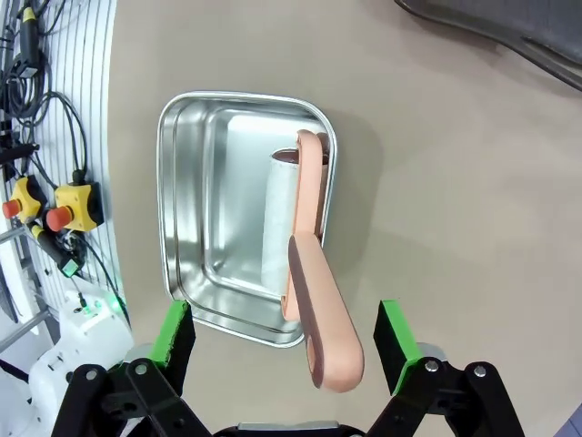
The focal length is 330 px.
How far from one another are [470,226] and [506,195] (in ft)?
0.122

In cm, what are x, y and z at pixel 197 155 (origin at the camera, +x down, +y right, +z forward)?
(-5.7, -7.9, 26.2)

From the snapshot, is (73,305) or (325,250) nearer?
(325,250)

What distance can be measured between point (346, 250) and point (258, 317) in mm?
93

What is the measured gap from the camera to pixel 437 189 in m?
0.228

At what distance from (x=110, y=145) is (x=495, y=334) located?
42.0cm

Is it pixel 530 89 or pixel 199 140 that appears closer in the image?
pixel 530 89

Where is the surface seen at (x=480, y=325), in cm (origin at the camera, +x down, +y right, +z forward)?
(9.0, 16.7, 25.1)

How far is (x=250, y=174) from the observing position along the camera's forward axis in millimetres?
267

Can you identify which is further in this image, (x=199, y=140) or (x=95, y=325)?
(x=95, y=325)

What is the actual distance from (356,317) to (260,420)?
0.222 meters

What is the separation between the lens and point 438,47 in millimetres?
193

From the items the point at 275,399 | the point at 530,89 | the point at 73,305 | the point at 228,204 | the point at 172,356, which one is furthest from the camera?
the point at 73,305

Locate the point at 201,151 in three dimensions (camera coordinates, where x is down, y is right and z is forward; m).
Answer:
(-0.061, -0.076, 0.264)

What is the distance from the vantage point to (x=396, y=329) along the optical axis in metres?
0.115

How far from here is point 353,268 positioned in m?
0.269

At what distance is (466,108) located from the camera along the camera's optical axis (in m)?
0.202

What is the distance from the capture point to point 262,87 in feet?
0.791

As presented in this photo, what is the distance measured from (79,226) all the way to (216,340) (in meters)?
0.346

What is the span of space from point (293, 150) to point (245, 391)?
296mm

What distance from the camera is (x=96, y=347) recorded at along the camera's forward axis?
546 millimetres

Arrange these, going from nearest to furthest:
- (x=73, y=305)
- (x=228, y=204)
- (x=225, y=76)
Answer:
(x=225, y=76) < (x=228, y=204) < (x=73, y=305)

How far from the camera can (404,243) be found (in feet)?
0.818
